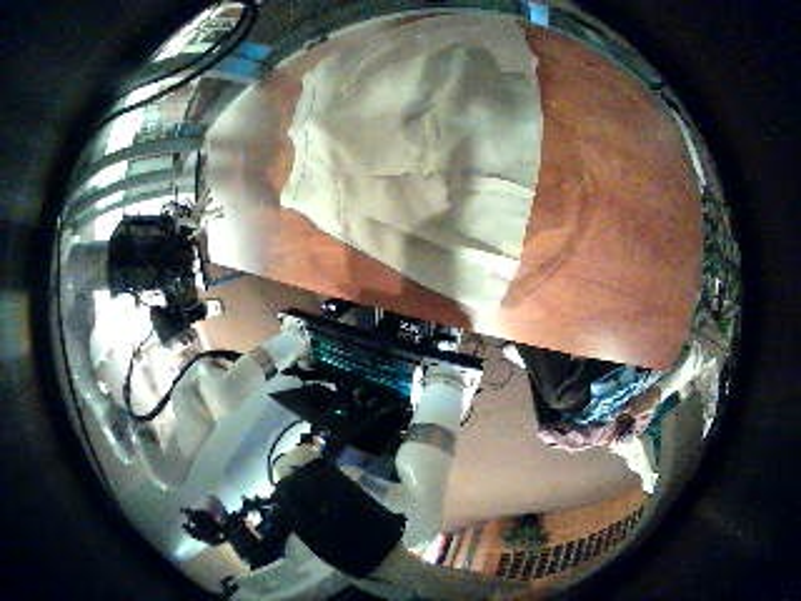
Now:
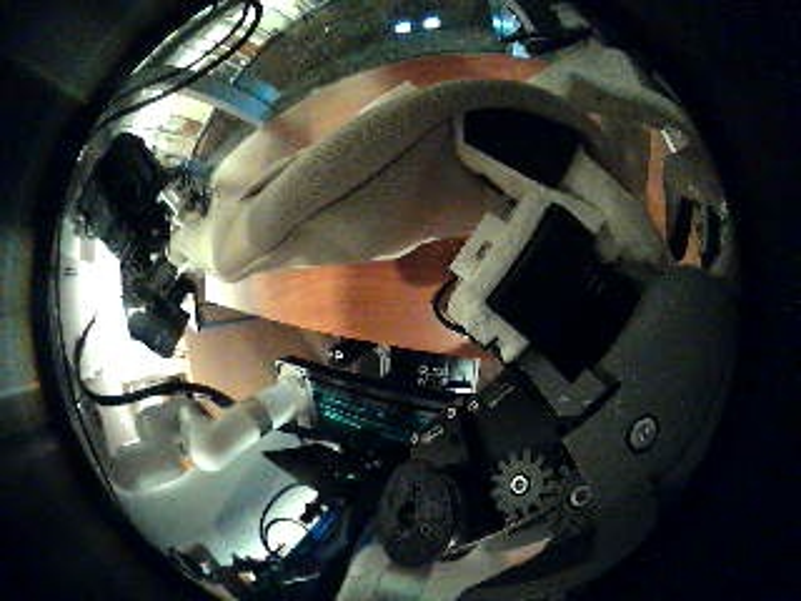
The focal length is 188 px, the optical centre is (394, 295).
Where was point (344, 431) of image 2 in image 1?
[338, 373]
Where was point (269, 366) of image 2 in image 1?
[272, 318]
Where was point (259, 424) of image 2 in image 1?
[264, 370]
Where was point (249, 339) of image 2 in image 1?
[255, 289]
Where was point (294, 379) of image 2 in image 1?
[294, 329]
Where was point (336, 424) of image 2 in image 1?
[332, 367]
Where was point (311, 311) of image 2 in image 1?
[309, 272]
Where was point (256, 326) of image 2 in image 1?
[261, 277]
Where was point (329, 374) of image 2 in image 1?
[325, 325]
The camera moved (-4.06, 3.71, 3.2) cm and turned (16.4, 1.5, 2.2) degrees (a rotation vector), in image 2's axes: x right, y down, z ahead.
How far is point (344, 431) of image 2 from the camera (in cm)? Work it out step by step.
Match in image 1: (338, 373)
Lens distortion: too large to triangulate
Depth by eye ≈ 40.4 cm
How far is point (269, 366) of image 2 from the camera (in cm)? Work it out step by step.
Match in image 1: (272, 318)
Lens distortion: too large to triangulate
Depth by eye ≈ 156.4 cm
